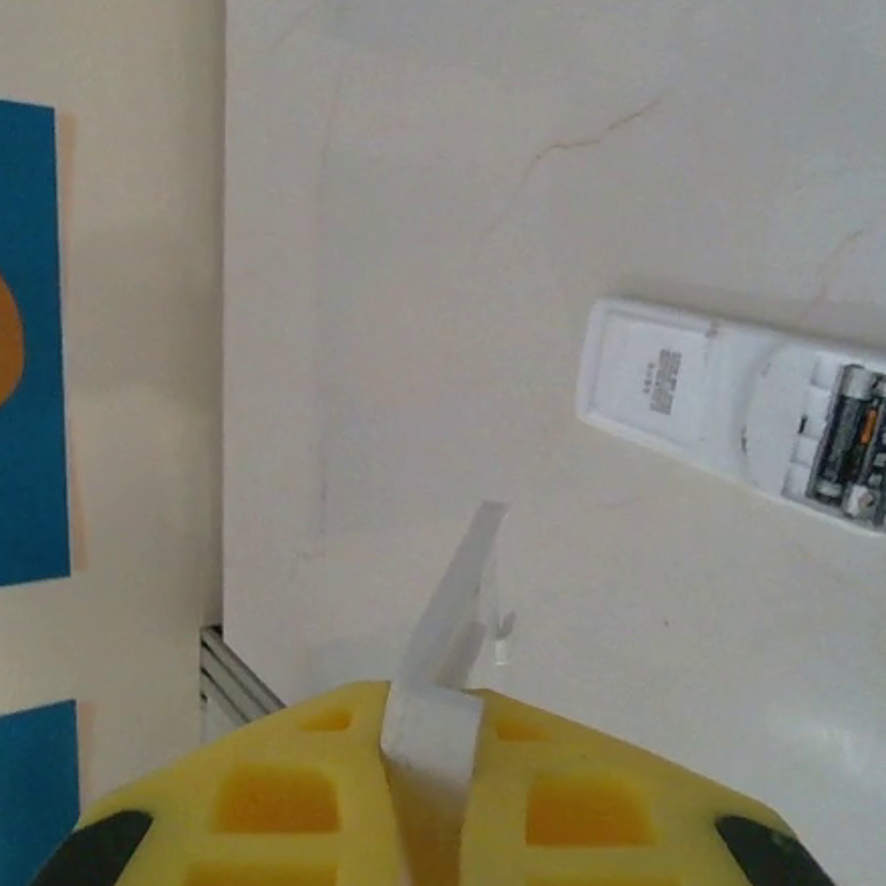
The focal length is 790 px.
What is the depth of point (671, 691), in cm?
32.7
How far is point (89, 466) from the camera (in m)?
0.727
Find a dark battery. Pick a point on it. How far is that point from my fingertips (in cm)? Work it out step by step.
Where the fingertips would meet: at (432, 723), depth ≈ 9.4 cm
Dark battery: at (848, 435), depth ≈ 24.5 cm
Ahead = object depth − fingertip depth = 24.5 − 9.4 = 15.1 cm
Right of the fingertips ≈ 13.2 cm
Down from the fingertips ≈ -3.5 cm
Straight-line distance = √(ahead² + right² + down²) = √(15.1² + 13.2² + (-3.5)²) = 20.4 cm
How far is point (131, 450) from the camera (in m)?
0.747
